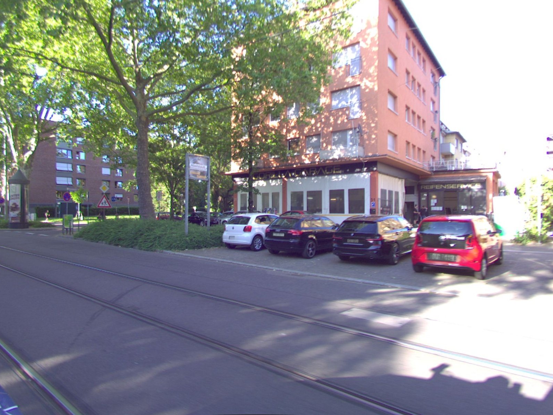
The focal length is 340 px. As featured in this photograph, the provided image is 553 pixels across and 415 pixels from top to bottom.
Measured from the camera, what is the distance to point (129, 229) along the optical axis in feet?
51.2

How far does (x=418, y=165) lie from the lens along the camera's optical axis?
30.7 metres

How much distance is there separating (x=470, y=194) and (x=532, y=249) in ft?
57.8

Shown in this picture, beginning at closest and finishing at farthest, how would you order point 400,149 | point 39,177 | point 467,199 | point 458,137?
1. point 400,149
2. point 467,199
3. point 458,137
4. point 39,177

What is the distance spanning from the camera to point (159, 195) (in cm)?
3230

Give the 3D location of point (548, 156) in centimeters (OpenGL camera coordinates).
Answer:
(3374, 617, -4501)

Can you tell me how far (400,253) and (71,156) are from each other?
3231 inches

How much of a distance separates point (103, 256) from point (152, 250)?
8.88 feet

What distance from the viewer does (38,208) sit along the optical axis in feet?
206

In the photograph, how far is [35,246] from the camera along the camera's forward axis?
14.4 m

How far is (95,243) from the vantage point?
16059 millimetres

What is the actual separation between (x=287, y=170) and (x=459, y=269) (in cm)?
1859

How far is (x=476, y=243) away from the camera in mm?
8324

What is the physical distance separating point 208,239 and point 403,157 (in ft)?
60.9

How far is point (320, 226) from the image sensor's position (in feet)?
40.7

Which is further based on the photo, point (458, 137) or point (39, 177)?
point (39, 177)

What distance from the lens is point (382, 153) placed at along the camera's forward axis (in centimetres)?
2333

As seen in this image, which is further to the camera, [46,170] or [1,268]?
[46,170]

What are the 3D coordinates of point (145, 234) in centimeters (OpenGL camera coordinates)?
(-575, -117, -1483)

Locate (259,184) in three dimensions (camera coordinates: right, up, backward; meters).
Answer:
(-1.46, 1.86, -29.01)

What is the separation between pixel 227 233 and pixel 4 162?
148 ft

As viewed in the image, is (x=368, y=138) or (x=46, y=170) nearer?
(x=368, y=138)

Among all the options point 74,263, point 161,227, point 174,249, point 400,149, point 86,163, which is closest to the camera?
point 74,263
